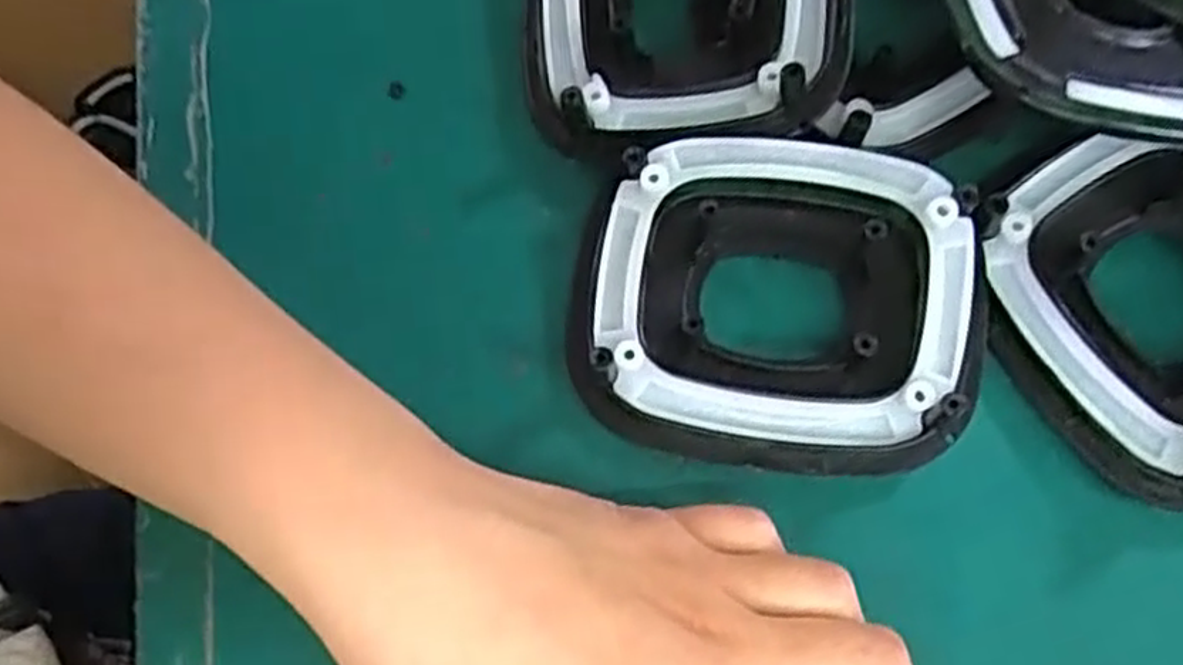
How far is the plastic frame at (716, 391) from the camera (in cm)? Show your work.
Edge pixels: (571, 307), (983, 307)
Real size ≈ 11.1 cm
Size in pixels = 983 − 571 = 412 px
Focal length ≈ 1000 px
Distance from the camera = focal length × real size / size in pixels = 1000 × 11.1 / 412 = 26.9 cm
